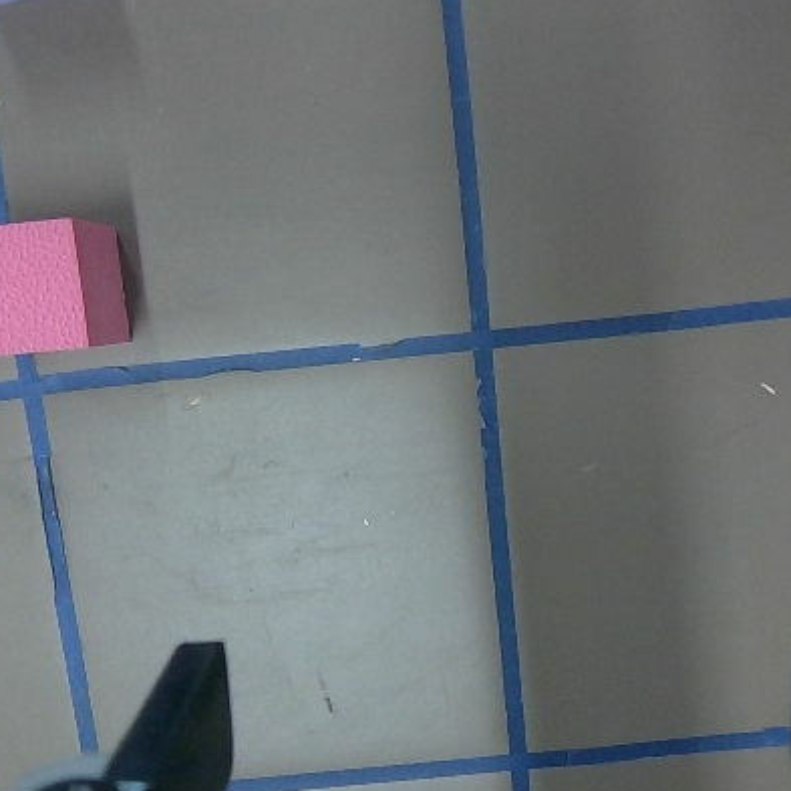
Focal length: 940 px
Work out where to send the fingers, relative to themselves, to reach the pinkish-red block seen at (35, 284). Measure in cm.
left by 20.4; up by 4.6; forward by 28.1

